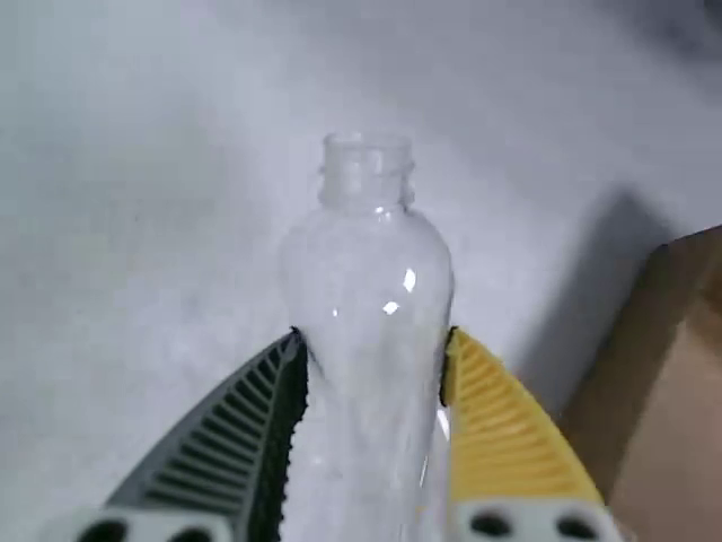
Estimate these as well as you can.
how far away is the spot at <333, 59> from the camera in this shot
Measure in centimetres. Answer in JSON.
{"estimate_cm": 26.0}

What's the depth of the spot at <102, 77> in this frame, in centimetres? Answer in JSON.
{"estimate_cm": 22.5}

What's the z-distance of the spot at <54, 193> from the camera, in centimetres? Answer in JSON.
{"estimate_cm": 20.9}

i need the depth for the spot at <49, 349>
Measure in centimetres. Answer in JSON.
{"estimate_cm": 19.6}

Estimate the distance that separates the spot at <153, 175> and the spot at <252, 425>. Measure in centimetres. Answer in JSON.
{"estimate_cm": 16.0}

